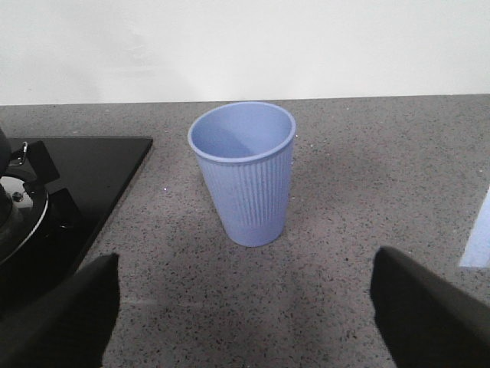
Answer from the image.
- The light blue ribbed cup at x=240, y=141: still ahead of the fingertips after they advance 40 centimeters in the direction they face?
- No
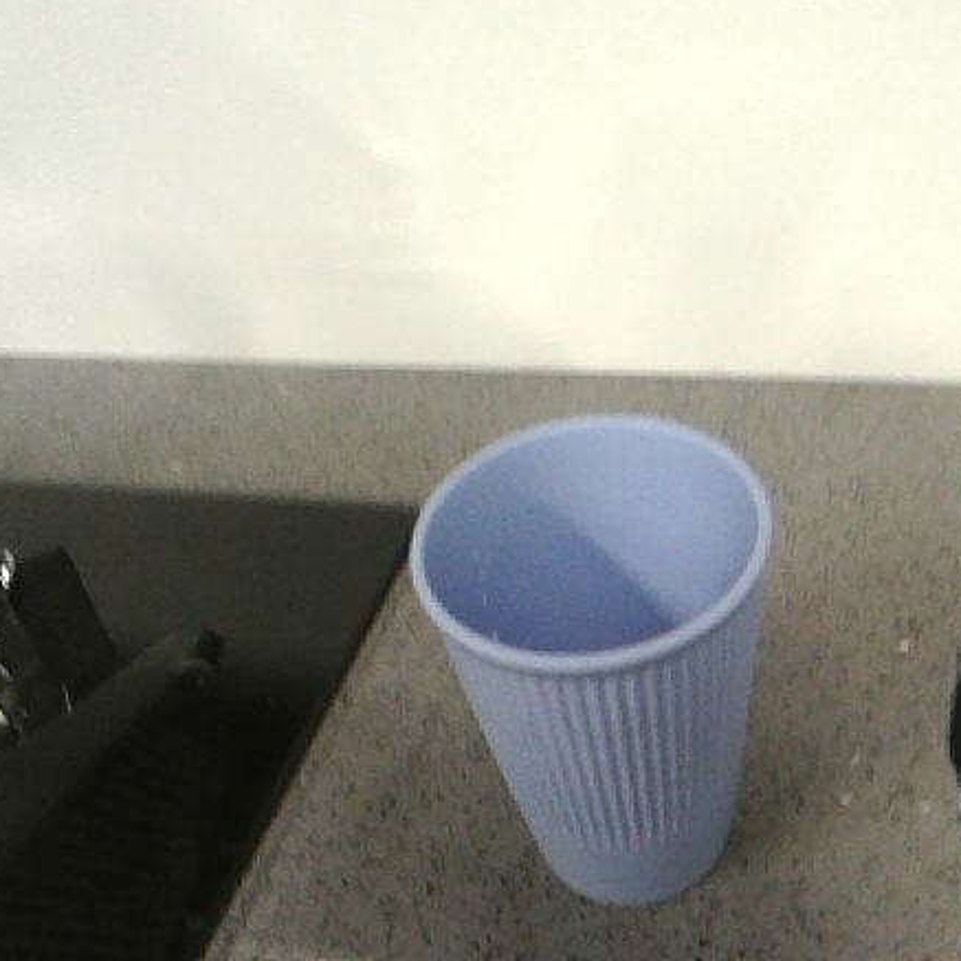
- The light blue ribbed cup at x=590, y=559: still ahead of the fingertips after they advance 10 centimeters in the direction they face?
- Yes
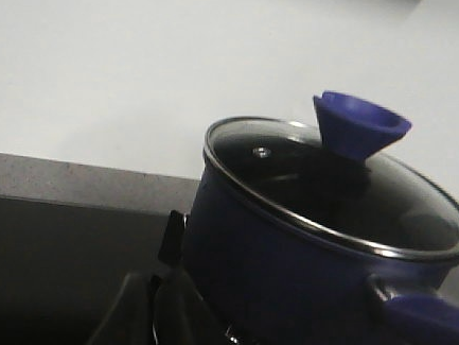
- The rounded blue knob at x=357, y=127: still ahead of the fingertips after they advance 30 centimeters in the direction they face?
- No
